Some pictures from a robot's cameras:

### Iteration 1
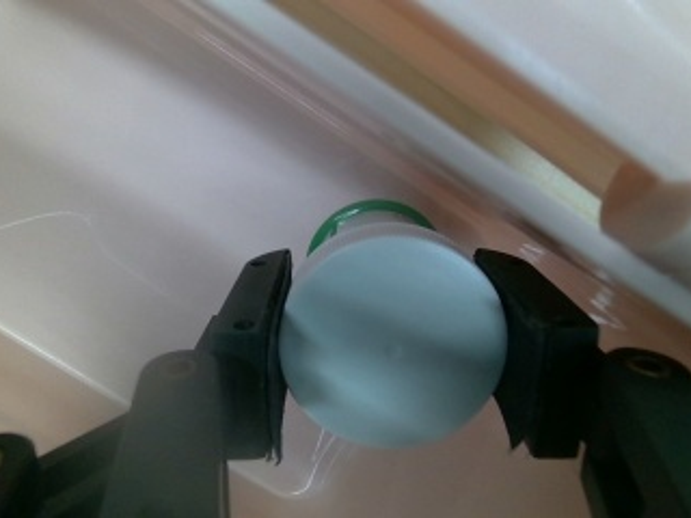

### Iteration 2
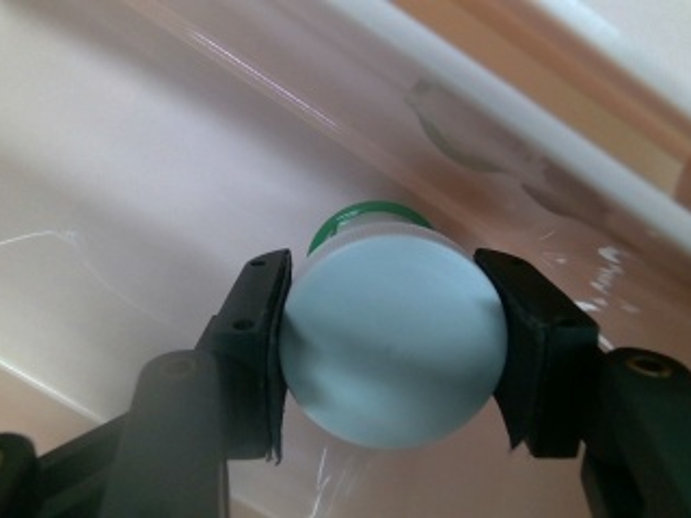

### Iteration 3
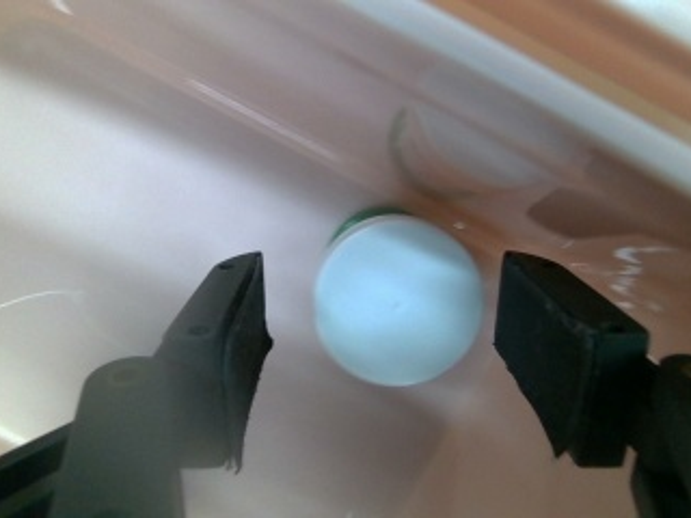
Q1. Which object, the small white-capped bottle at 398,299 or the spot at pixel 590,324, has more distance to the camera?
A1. I think the small white-capped bottle at 398,299.

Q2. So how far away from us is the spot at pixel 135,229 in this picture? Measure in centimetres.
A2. Roughly 16.3 cm from the viewpoint.

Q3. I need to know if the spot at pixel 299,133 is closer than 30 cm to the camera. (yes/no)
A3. yes

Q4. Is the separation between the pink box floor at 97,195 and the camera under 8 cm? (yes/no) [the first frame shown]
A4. no

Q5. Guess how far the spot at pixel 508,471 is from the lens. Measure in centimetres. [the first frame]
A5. The spot at pixel 508,471 sits about 20.4 cm away.

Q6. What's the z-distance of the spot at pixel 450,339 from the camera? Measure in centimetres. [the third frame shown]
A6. That's 10.8 cm.

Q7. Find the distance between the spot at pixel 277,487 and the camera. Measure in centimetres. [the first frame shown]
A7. The spot at pixel 277,487 sits about 20.7 cm away.

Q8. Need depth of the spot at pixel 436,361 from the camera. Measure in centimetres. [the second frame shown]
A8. 8.2 cm.

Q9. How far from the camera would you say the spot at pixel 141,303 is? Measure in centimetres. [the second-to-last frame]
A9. That's 17.7 cm.

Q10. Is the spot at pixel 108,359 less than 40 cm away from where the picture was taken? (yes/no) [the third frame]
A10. yes

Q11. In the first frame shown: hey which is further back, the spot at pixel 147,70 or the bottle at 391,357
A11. Farther: the spot at pixel 147,70

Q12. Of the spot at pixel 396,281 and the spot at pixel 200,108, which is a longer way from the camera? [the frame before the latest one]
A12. I'd go with the spot at pixel 200,108.

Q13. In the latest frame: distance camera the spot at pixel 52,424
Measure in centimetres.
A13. Depth: 17.1 cm.

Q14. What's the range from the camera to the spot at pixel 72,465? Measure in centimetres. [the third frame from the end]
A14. 6.0 cm from the camera.

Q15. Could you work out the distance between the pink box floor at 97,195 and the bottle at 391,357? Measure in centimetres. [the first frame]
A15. Roughly 14.7 cm in a straight line.

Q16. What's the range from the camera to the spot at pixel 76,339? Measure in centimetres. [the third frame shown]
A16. I'd say 16.8 cm.

